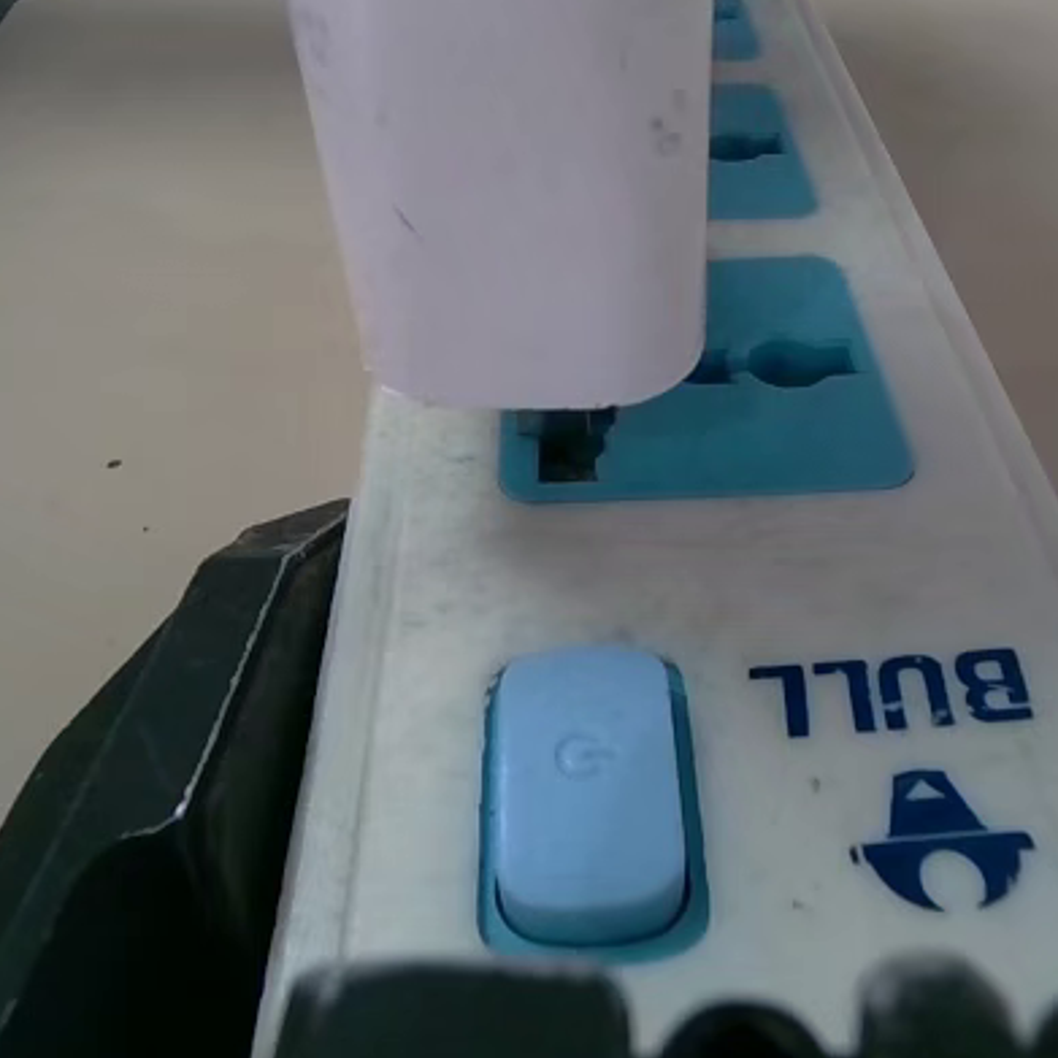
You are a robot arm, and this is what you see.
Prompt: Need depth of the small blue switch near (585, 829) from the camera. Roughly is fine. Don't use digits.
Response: Sixty-three millimetres.

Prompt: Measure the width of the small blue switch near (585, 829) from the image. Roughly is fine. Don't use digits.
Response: Eleven millimetres.

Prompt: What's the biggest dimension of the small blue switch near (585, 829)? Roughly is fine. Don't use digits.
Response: Eighteen millimetres.

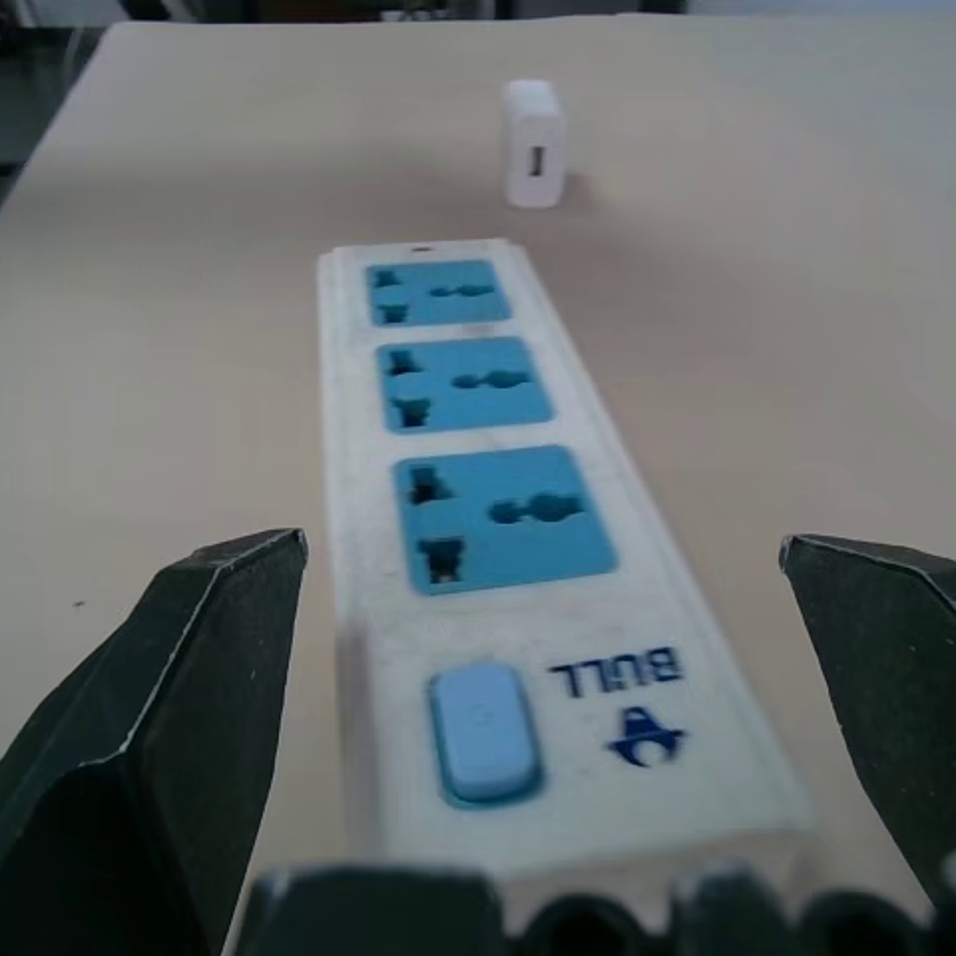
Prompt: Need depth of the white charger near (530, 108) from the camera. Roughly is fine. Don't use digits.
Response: Three hundred millimetres.

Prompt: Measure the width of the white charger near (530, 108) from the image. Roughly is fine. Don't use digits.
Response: Twenty-three millimetres.

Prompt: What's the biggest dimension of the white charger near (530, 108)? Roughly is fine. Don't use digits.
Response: Fifty millimetres.

